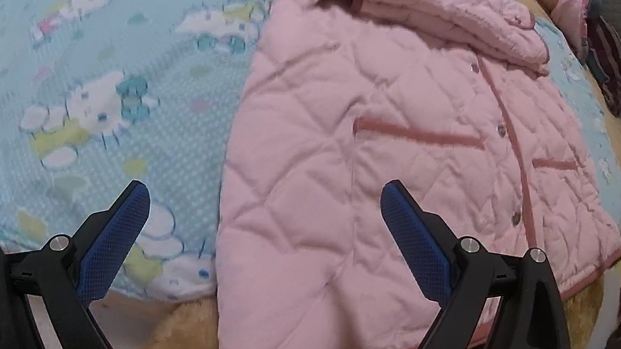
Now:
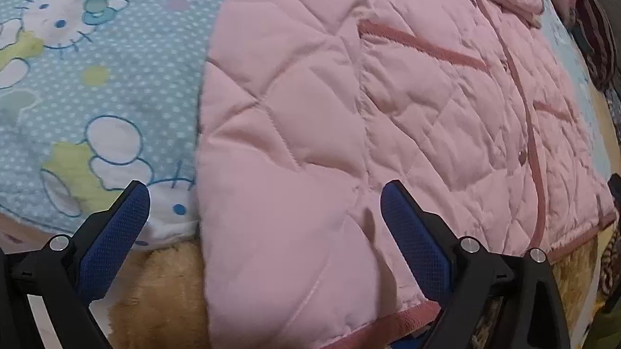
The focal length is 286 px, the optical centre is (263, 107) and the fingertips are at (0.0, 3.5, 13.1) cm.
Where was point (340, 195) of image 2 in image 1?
[323, 272]
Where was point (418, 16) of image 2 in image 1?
[412, 103]
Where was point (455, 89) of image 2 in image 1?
[442, 171]
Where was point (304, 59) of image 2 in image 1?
[302, 164]
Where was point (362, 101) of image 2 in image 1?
[352, 192]
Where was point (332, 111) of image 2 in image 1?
[323, 205]
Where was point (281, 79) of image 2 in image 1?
[281, 182]
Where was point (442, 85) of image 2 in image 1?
[428, 170]
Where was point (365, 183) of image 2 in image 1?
[350, 259]
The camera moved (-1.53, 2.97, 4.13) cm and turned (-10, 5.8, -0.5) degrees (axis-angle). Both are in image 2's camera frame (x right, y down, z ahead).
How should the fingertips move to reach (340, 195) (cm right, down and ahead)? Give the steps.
Match in image 1: (323, 272)
Lens distortion: too large to triangulate
Estimated depth ≈ 12.0 cm
Right of the camera ≈ 3.5 cm
Down from the camera ≈ 3.9 cm
From the fingertips = (right, down, depth) - fingertips = (3.5, 3.9, 12.0) - (0.0, 3.5, 13.1) = (3.5, 0.4, -1.1) cm
Between the fingers? maybe
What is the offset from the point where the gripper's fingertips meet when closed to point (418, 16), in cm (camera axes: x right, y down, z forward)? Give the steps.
Match in image 1: (412, 103)
Lens distortion: too large to triangulate
Estimated depth ≈ 19.5 cm
Right of the camera ≈ 12.4 cm
Down from the camera ≈ -7.2 cm
From the fingertips = (right, down, depth) - fingertips = (12.4, -7.2, 19.5) - (0.0, 3.5, 13.1) = (12.4, -10.7, 6.4) cm
Between the fingers? no
